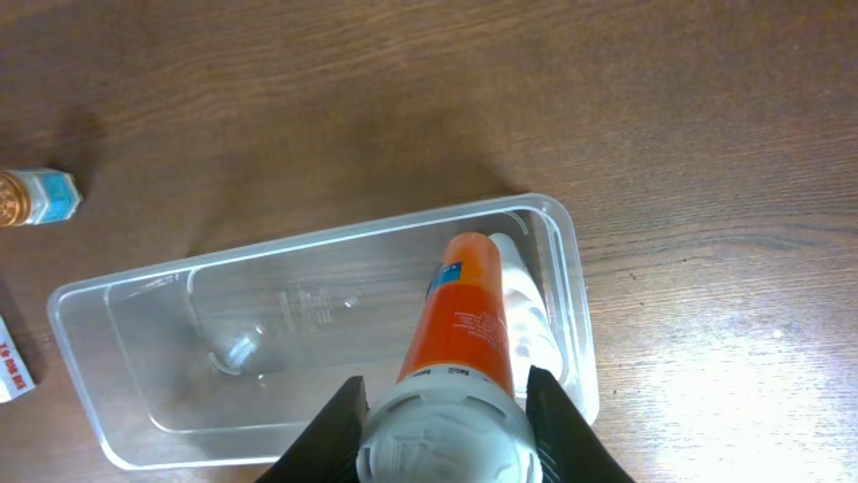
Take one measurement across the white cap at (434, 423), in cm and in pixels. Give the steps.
Physical size ≈ 2.9 cm
Edges: (365, 423), (528, 423)
Apparent size = 528 − 365 = 163 px
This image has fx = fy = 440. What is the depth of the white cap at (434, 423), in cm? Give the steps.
Distance from the camera = focal length × physical size / apparent size = 440 × 2.9 / 163 = 7.8 cm
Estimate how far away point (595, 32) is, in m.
0.27
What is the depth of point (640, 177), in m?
0.29
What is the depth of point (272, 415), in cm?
37.5
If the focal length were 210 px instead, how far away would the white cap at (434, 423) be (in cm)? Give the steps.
Distance from the camera = focal length × physical size / apparent size = 210 × 2.9 / 163 = 3.7 cm
